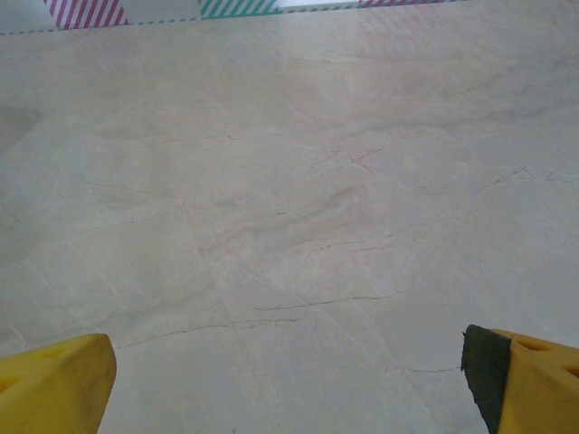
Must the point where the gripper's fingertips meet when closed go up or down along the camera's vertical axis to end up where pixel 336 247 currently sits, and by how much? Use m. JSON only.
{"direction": "up", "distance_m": 0.020}

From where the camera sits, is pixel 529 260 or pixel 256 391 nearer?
pixel 256 391

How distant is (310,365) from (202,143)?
0.165 metres

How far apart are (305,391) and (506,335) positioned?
88mm

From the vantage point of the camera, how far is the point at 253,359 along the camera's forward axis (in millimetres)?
155

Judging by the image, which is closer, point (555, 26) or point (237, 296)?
point (237, 296)

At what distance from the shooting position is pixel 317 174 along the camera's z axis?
8.66 inches

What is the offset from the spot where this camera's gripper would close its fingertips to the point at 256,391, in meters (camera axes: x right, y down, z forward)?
(-0.013, 0.037, 0.054)

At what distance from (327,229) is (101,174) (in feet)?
0.516

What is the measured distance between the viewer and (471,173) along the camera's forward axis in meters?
0.209

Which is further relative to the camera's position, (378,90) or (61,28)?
(61,28)

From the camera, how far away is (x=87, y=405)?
0.082 metres

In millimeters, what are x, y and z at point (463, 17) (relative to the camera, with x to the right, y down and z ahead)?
(165, -186, 326)

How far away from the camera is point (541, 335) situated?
0.493 ft

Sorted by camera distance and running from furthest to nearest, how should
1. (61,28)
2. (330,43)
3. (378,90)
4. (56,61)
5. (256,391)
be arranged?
1. (61,28)
2. (56,61)
3. (330,43)
4. (378,90)
5. (256,391)

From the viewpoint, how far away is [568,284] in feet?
0.534

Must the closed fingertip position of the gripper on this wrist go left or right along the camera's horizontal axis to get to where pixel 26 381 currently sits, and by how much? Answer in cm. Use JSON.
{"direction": "left", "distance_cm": 5.1}

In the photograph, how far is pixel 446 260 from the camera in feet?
0.577

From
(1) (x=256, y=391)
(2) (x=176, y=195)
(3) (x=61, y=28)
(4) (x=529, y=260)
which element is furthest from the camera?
(3) (x=61, y=28)

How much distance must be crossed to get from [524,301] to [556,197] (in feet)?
0.235

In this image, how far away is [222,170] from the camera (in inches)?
9.05

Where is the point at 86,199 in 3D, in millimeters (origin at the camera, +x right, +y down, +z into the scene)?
(-127, -12, 225)

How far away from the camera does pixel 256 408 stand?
0.470 ft

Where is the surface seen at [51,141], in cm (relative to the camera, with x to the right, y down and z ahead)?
(-17.7, -5.8, 26.6)

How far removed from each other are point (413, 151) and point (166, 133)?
0.569 ft

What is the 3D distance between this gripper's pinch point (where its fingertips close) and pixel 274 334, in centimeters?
7.1

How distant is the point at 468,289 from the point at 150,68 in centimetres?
31.0
